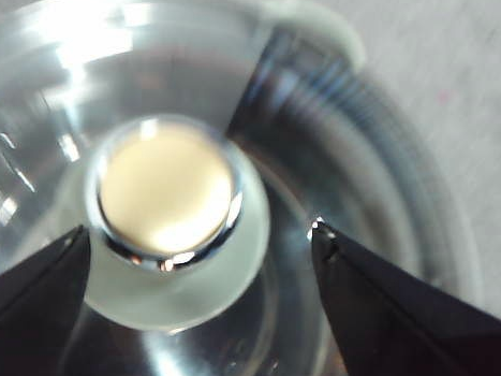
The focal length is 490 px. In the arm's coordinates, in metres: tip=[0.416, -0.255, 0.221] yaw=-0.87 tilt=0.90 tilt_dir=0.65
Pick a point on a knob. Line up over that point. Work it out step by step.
Knob: at (166, 204)
Spot straight below the gripper: (199, 246)
Offset right in the image ≈ -0.009 m
Offset up in the image ≈ 0.011 m
Image right, in the arm's axes = (cos(yaw), sin(yaw)) = (cos(-0.87), sin(-0.87)) = (0.645, -0.764)
Image up, in the arm's axes = (-sin(yaw), cos(yaw)) = (0.764, 0.645)
Move = offset right × image right + offset up × image up = -0.009 × (0.645, -0.764) + 0.011 × (0.764, 0.645) = (0.003, 0.014) m
Target = tip + move = (0.416, -0.255) + (0.003, 0.014) = (0.419, -0.241) m
Length of the move = √(0.003² + 0.014²) = 0.014 m
Lined up before moving (within 0.02 m)? 0.014 < 0.02, so yes
